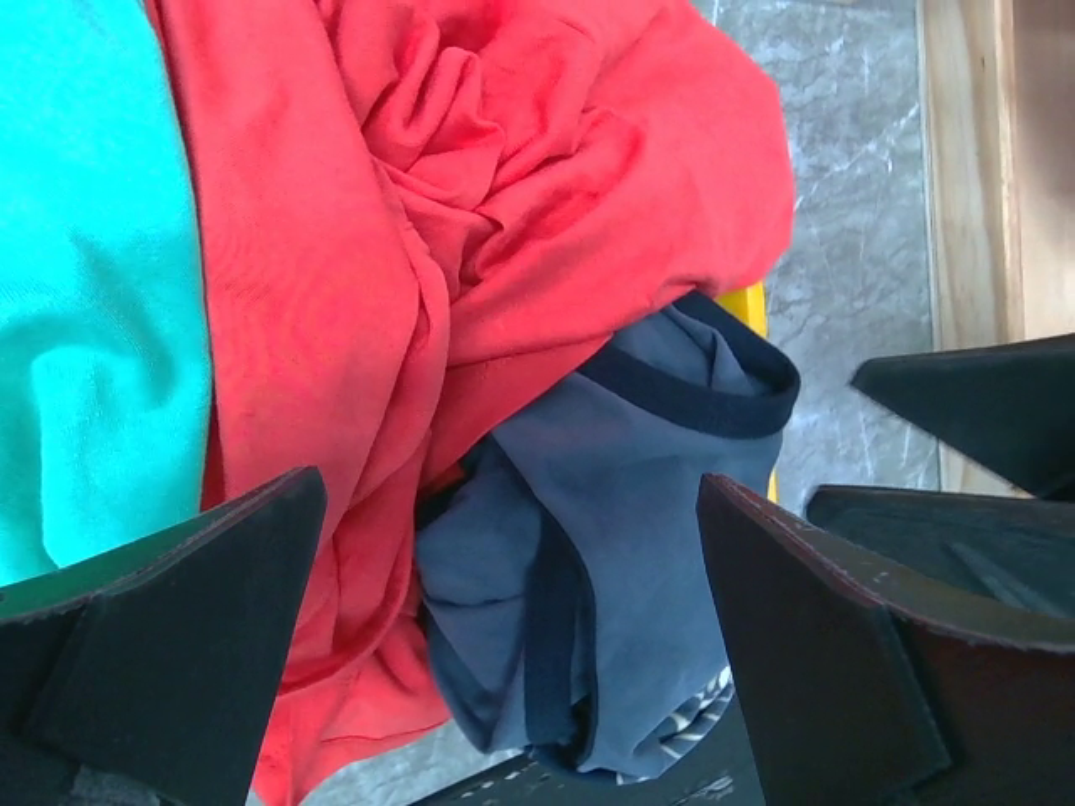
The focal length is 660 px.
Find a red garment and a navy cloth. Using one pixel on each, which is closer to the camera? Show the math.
Red garment: at (454, 188), depth ~ 19.3 cm
Navy cloth: at (576, 647), depth ~ 22.0 cm
Depths: 19.3 < 22.0
Closer to the camera: red garment
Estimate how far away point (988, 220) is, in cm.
41.2
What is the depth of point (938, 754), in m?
0.063
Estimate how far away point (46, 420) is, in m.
0.135
